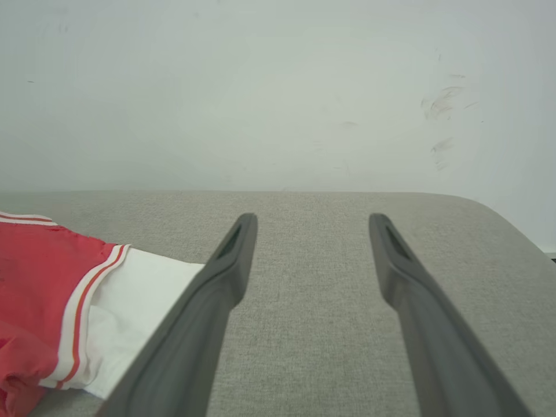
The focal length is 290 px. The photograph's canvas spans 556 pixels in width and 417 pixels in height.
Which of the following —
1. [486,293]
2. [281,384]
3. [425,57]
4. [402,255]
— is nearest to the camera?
[402,255]

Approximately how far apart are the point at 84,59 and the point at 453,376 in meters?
0.735

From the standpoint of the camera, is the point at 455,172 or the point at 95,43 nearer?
the point at 95,43

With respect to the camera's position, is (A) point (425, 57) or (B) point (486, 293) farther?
(A) point (425, 57)

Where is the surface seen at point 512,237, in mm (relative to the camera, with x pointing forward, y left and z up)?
(332, -307, -38)

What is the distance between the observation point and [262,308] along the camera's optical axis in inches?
9.66

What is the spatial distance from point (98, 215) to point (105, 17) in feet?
1.276

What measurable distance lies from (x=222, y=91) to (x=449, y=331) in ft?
1.958

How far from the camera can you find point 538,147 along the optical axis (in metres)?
0.567

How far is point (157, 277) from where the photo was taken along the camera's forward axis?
0.921 ft

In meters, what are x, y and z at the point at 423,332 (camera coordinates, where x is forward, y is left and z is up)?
(0.064, -0.035, -0.030)

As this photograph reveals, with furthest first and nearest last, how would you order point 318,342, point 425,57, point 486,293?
point 425,57 > point 486,293 > point 318,342

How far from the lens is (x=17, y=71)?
1.945 ft

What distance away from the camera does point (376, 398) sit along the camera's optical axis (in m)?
0.180

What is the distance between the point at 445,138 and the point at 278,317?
55.8 centimetres

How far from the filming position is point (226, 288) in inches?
3.26

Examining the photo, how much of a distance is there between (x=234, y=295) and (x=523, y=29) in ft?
2.349

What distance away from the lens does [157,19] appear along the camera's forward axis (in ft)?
1.725

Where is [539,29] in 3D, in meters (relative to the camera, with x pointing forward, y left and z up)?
(0.461, -0.501, 0.347)

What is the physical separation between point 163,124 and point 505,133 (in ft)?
2.442

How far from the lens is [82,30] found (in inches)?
21.49

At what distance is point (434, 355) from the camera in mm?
59

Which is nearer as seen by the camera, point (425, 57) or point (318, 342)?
point (318, 342)
